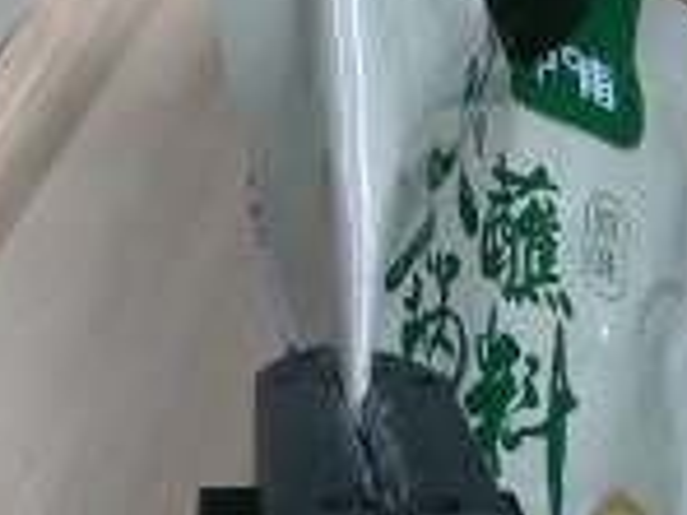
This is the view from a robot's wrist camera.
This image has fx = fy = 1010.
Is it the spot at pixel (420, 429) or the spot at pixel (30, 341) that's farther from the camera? spot at pixel (30, 341)
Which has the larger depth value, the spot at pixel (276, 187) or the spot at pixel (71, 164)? spot at pixel (71, 164)
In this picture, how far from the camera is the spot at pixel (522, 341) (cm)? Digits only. 13.3
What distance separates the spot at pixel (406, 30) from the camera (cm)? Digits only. 11.3
